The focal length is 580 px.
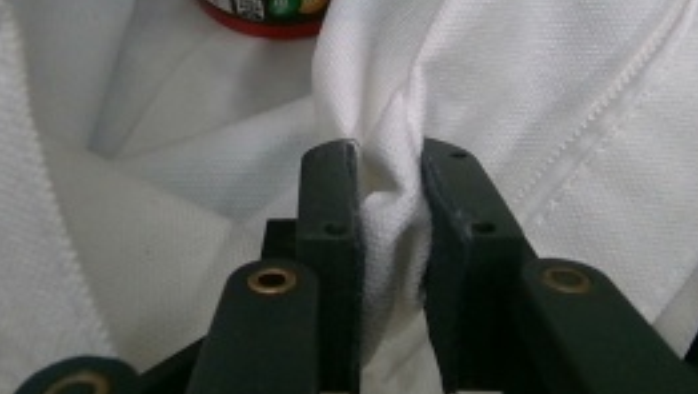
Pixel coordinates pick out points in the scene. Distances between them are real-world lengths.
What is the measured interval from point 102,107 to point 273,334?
4.93 inches

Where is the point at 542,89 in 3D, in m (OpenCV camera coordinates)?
(0.034, -0.019, 0.102)

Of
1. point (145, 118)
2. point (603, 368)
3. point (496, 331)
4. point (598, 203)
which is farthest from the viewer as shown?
point (145, 118)

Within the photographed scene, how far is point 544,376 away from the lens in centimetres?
6.4

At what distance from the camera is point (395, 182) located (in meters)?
0.09

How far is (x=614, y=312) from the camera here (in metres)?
0.07

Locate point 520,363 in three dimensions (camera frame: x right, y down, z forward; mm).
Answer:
(21, 21, 75)

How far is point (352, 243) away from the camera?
0.244ft

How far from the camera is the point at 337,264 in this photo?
0.07 meters

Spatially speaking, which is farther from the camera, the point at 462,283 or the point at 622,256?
the point at 622,256

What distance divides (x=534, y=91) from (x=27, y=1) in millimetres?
134

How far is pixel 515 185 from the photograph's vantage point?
10.2 centimetres

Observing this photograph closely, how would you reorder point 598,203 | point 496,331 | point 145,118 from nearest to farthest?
point 496,331 < point 598,203 < point 145,118

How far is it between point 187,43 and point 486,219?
127 mm

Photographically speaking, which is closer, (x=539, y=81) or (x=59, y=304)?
(x=59, y=304)

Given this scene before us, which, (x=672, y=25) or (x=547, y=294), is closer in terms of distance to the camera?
(x=547, y=294)

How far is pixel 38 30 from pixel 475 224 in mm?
134

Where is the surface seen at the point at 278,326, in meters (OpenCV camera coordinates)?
(-0.008, 0.014, 0.063)

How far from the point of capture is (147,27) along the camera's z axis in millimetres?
174

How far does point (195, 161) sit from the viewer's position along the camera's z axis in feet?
0.45

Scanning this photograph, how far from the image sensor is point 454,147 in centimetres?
9.3

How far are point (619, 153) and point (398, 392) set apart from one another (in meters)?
0.05

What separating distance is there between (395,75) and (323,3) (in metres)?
0.07
